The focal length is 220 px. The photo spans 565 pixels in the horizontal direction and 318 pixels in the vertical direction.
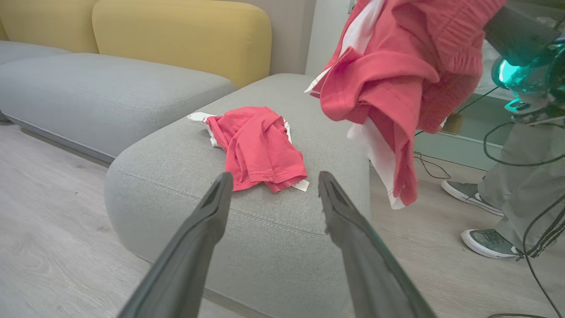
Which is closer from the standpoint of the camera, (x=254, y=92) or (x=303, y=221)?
(x=303, y=221)

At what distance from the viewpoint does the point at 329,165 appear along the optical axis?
46.5 cm

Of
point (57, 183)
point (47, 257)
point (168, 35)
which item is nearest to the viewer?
point (47, 257)

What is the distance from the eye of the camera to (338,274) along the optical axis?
360 millimetres

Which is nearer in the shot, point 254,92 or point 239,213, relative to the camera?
point 239,213

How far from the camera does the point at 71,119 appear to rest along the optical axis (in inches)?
32.32

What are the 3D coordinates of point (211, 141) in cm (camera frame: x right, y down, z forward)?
(-15.3, -2.4, 48.0)

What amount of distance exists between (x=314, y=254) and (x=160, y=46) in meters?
1.383

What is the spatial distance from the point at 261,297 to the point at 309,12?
1.302 m

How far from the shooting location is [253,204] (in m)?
0.374

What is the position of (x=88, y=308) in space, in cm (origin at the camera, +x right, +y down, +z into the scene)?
(-46.0, 37.6, 48.3)

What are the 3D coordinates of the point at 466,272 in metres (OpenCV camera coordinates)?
(0.604, 0.394, 0.665)

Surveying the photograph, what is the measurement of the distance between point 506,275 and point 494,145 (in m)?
0.866

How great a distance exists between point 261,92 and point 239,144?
20.70 inches

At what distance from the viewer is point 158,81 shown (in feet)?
2.811

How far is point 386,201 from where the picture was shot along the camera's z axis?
3.058 ft

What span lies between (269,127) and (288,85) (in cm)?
67.3

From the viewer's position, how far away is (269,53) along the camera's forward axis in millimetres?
1231

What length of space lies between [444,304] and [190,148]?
794 mm

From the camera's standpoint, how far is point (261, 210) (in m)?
0.369

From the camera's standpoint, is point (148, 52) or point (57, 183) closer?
point (57, 183)

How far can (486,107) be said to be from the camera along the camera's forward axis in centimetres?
117.1

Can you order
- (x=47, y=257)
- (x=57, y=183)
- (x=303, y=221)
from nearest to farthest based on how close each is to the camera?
(x=303, y=221) → (x=47, y=257) → (x=57, y=183)
